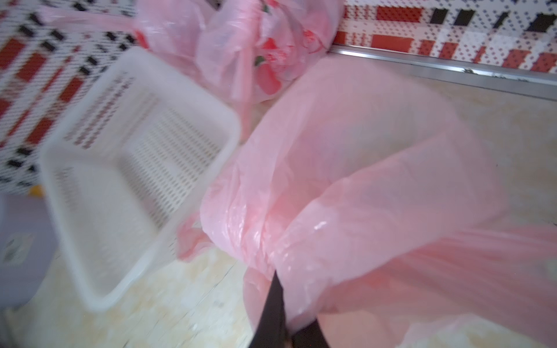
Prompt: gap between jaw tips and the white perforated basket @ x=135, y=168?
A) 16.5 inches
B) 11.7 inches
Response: A

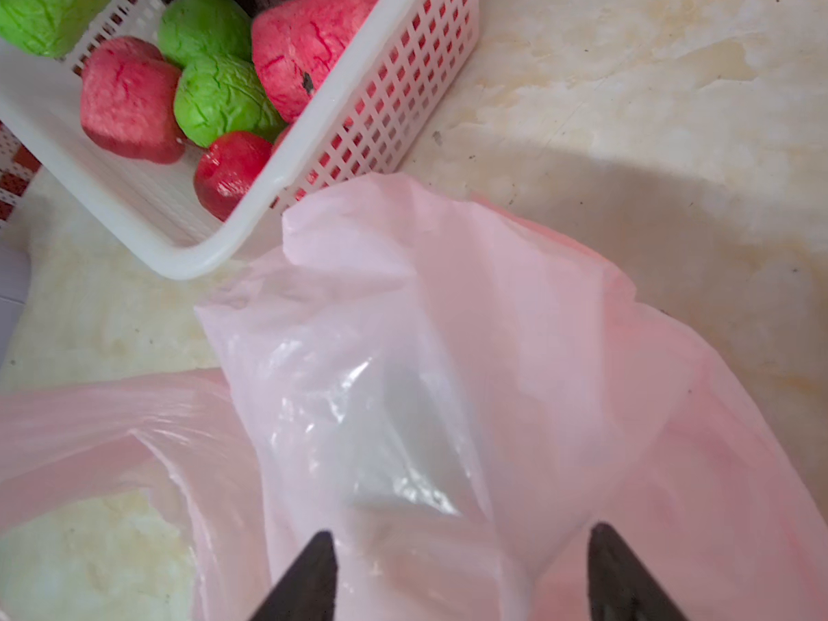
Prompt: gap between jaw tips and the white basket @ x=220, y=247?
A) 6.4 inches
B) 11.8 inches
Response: A

